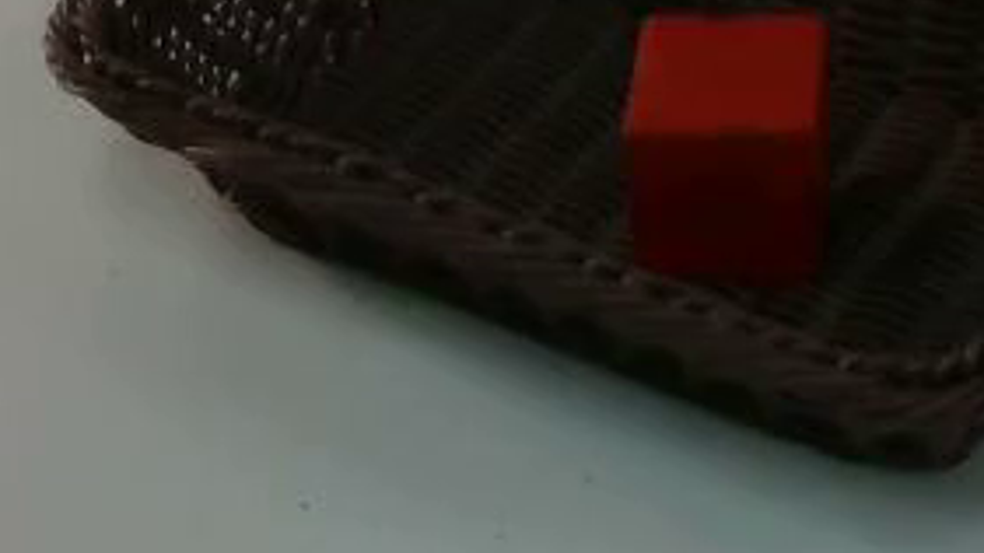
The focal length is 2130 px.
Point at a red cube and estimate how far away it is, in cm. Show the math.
Pixel: (723, 141)
Edges: (625, 152), (828, 152)
Apparent size = 828 − 625 = 203 px
True size ≈ 5.1 cm
Depth = focal length × true size / apparent size = 2130 × 5.1 / 203 = 53.5 cm
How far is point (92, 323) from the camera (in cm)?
58.4
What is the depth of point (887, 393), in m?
0.471
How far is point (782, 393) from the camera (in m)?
0.492
